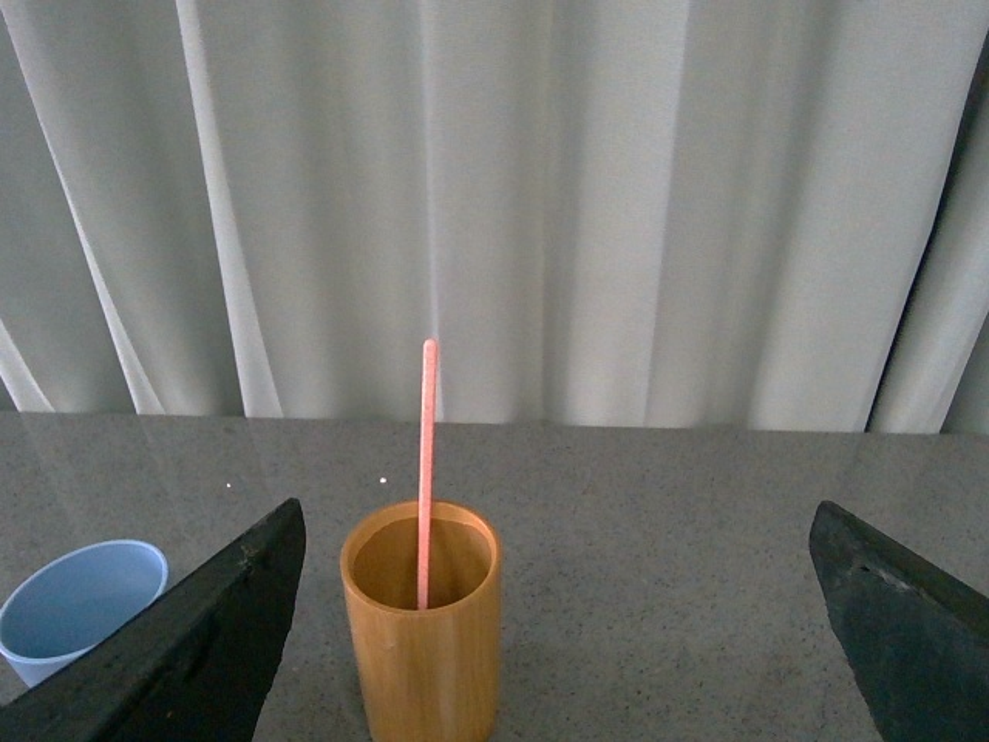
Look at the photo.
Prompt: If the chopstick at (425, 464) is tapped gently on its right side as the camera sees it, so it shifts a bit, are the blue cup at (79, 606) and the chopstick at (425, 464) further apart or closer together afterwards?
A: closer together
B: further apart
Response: A

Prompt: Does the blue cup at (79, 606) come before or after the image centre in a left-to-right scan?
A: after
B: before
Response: B

